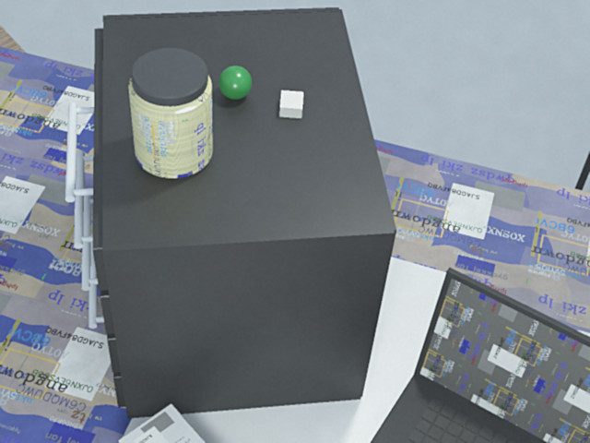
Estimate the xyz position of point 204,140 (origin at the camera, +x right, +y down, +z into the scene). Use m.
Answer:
(-0.100, -0.089, 1.091)

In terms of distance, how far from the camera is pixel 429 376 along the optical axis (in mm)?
1350

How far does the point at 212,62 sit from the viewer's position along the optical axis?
1249 mm

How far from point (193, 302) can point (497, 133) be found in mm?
1891

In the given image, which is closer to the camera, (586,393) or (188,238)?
(188,238)

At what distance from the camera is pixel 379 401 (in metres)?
1.35

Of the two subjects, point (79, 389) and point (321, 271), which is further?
point (79, 389)

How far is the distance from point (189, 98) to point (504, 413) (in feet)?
2.02

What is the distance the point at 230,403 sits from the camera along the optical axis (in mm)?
1314

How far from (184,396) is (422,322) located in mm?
372

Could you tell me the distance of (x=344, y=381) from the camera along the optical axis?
1.31m

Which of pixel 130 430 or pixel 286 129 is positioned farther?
pixel 130 430

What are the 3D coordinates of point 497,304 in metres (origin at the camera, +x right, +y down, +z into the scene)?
(0.248, 0.101, 1.210)

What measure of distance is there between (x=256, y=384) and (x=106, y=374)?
22.0cm

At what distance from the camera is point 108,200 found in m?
1.09

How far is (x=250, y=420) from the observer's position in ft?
4.33

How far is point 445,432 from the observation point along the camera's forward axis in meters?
1.31
